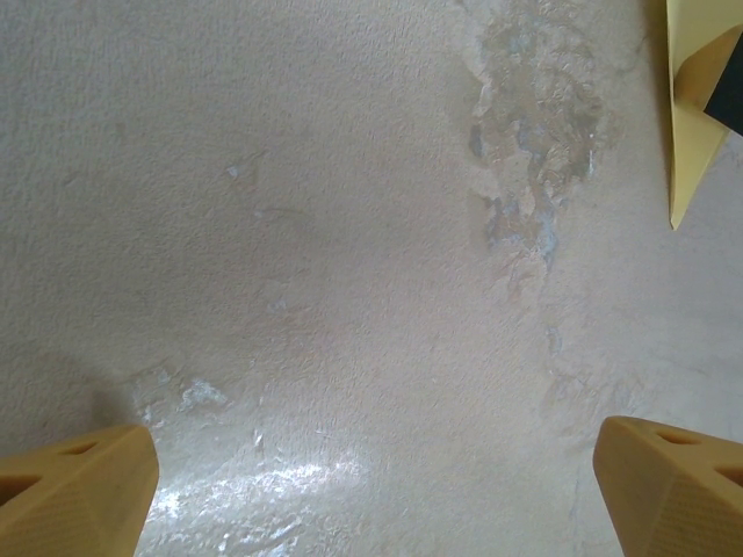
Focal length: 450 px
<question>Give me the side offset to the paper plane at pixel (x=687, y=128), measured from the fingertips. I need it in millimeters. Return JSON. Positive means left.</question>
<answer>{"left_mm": -158}</answer>
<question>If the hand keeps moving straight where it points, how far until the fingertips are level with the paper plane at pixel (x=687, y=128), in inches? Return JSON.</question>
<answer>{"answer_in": 6.5}</answer>
